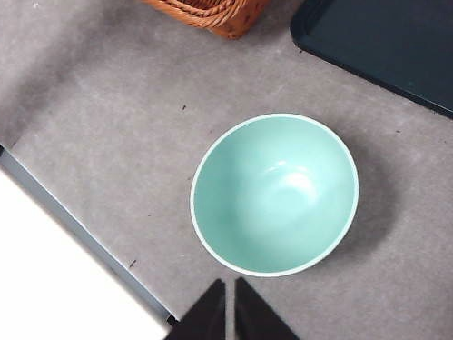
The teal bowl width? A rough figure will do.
12 cm
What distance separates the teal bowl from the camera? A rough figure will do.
About 34 cm from the camera.
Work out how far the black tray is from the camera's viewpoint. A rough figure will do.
About 34 cm from the camera.
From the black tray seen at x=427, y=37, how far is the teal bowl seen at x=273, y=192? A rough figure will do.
18 cm
